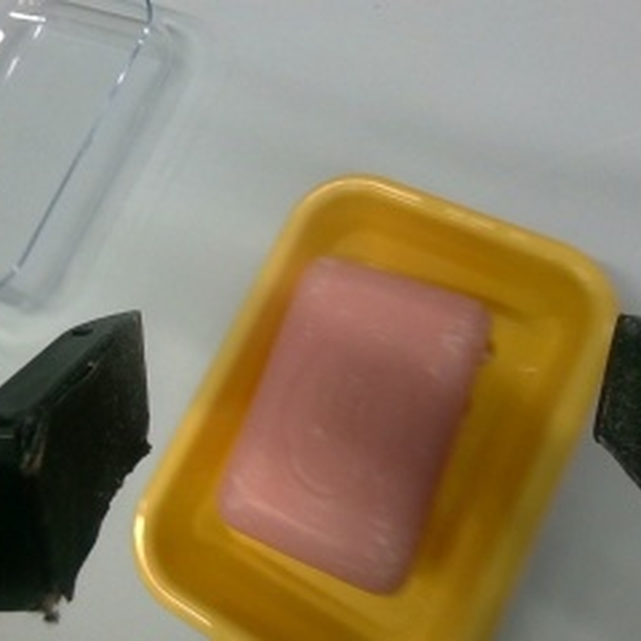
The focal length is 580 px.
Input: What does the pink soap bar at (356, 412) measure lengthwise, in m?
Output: around 0.074 m
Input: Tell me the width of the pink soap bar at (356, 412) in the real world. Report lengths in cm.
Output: around 5.0 cm
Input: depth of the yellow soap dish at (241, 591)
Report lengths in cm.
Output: around 15.9 cm
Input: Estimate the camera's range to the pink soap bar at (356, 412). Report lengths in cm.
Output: around 14.5 cm
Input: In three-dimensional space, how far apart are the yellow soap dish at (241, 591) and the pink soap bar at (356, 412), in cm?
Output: around 6.2 cm
